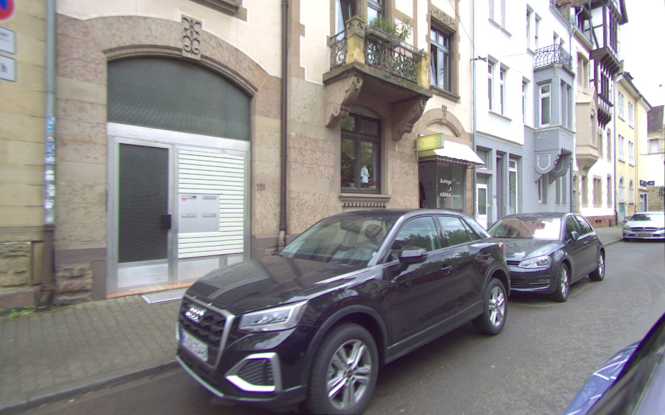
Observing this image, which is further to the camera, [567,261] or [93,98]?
[567,261]

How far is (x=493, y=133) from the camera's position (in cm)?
1352

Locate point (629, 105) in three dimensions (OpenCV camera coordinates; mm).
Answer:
(27576, -8608, 31406)

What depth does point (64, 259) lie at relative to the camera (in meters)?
4.81

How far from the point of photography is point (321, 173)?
764 centimetres

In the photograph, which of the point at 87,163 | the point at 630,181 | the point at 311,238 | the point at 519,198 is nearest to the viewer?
the point at 311,238

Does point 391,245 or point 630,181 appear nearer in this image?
point 391,245

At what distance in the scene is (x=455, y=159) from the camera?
418 inches

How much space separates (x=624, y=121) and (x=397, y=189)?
32096mm

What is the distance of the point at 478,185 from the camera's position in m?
13.2

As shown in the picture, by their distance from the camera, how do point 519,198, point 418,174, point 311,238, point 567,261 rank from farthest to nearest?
1. point 519,198
2. point 418,174
3. point 567,261
4. point 311,238

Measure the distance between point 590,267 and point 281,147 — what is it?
6412 millimetres

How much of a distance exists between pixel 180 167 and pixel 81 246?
6.25ft

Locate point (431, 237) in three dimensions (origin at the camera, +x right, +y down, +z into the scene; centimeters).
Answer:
(114, 36, 377)

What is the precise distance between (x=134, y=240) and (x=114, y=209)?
0.57 meters

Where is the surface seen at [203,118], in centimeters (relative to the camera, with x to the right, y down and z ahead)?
(-230, -152, 636)

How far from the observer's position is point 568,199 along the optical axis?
19794 mm

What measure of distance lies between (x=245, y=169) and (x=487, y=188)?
10427mm

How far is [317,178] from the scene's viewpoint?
24.8 ft

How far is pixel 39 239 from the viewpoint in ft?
15.3

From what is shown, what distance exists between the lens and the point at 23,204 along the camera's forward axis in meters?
4.61

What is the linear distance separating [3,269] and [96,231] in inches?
43.0

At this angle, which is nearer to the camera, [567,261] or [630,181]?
[567,261]
